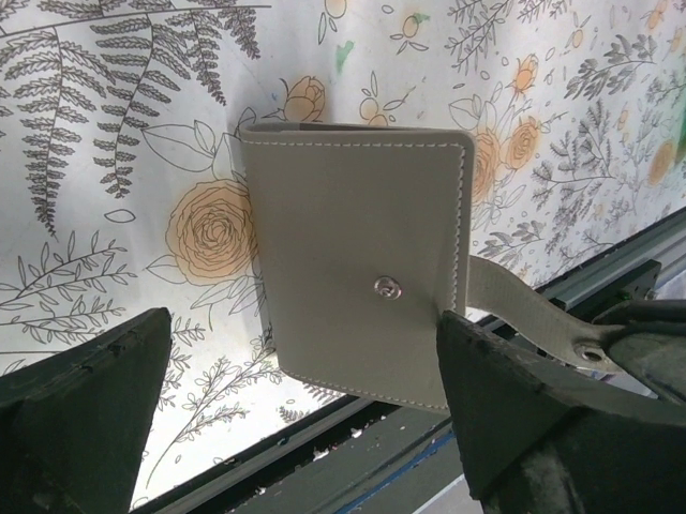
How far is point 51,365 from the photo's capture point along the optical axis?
90 mm

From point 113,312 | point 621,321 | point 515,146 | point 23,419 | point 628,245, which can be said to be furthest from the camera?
point 628,245

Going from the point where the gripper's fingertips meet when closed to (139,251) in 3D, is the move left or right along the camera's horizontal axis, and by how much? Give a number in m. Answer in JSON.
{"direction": "left", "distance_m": 0.054}

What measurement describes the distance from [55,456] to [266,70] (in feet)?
0.423

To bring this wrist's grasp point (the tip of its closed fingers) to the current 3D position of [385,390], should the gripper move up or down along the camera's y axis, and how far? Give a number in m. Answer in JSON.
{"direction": "down", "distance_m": 0.030}

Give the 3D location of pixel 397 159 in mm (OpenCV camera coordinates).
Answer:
(15, -28, 134)

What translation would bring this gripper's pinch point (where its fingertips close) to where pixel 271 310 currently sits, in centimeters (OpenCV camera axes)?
(-1.5, 0.1, 3.5)

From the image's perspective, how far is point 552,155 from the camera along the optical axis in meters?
0.295

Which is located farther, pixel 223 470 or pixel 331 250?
pixel 223 470

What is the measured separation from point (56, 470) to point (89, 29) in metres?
0.109

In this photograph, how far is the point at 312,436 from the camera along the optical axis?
24.9 centimetres

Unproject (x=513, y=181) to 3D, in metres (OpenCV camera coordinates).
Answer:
(0.099, -0.044, 0.278)

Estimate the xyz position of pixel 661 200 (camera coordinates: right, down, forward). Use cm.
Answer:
(29.6, -5.2, 45.1)

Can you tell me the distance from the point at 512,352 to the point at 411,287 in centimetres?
5.0

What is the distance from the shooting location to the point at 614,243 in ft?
1.364

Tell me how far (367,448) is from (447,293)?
17.2cm

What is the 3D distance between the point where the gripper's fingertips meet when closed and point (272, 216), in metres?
0.038

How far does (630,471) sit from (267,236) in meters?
0.128

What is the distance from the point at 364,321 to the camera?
16.6 cm

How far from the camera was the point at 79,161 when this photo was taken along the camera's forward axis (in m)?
0.128

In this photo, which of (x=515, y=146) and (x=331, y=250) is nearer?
(x=331, y=250)

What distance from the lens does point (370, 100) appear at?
189 mm

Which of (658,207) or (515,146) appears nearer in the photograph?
(515,146)

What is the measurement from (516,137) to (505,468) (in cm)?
20.7

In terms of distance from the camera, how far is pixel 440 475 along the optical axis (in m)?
0.358

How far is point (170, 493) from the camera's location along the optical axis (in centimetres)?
19.8

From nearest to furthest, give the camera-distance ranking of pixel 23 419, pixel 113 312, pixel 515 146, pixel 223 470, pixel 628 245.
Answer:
1. pixel 23 419
2. pixel 113 312
3. pixel 223 470
4. pixel 515 146
5. pixel 628 245
